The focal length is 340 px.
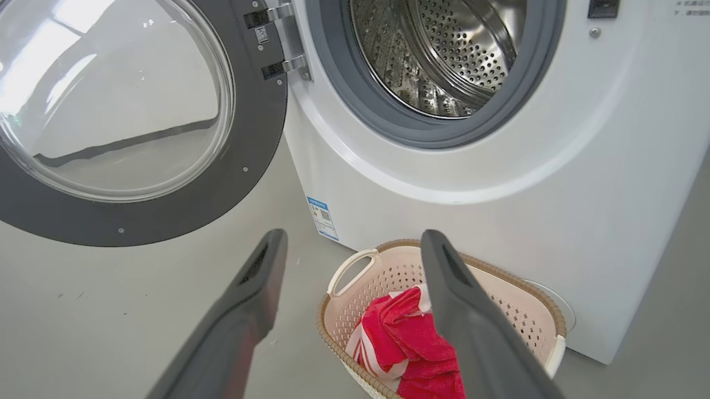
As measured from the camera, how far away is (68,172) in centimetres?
43.9

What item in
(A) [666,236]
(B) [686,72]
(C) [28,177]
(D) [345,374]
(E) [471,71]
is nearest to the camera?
(B) [686,72]

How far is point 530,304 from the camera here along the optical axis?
1.552 feet

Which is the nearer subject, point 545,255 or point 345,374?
point 545,255

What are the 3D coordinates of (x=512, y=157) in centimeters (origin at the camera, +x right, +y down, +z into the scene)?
(19.1, -5.0, 41.9)

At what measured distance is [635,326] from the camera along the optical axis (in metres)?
0.535

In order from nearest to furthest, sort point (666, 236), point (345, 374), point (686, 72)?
point (686, 72) < point (666, 236) < point (345, 374)

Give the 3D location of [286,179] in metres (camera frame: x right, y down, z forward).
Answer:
(-0.247, -0.068, 1.211)

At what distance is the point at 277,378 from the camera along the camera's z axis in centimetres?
58.0

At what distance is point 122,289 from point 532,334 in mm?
964

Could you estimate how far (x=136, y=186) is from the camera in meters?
0.492

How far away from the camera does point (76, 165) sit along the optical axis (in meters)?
0.442

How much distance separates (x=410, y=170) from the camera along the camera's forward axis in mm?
543

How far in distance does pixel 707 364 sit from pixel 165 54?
887 millimetres

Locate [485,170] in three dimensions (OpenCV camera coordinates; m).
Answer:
(0.172, -0.037, 0.457)

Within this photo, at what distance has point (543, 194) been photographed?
40.0 centimetres

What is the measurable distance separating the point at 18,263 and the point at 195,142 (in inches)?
44.08

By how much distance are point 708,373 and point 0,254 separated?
1.964 m

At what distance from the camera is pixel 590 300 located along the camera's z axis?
436 mm

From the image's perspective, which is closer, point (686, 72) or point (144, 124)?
point (686, 72)

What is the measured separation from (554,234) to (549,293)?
0.106m

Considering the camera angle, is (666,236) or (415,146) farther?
(415,146)

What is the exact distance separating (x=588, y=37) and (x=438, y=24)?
1.760ft
